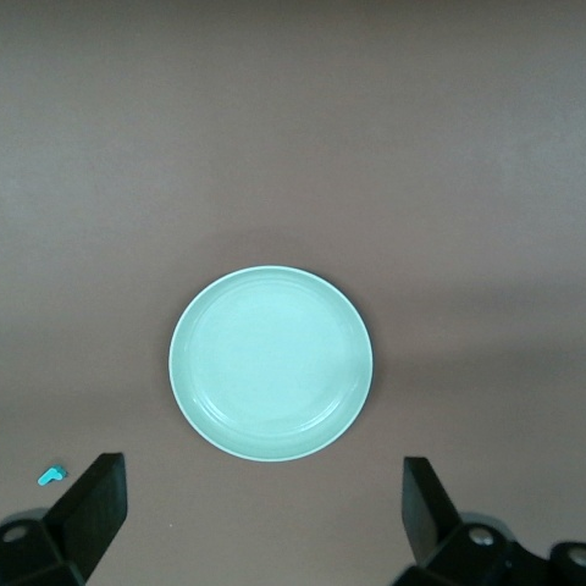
the blue plate at pixel column 270, row 353 from gripper fingertips - 31.7 cm
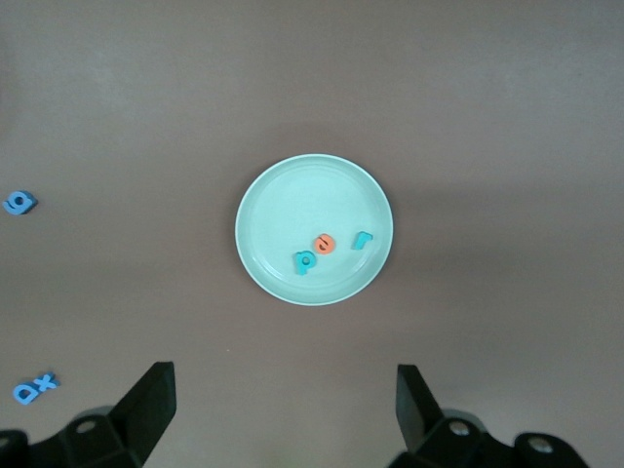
the blue plate at pixel column 308, row 197 from gripper fingertips - 33.6 cm
